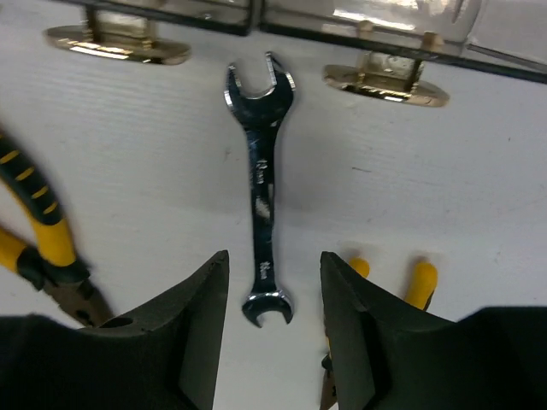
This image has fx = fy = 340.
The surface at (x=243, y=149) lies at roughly 15.1 cm from the camera.
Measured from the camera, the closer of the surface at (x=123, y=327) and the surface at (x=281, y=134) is the surface at (x=123, y=327).
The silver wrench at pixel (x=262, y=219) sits 16.6 cm from the camera.
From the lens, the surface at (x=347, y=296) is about 9.3 cm away.
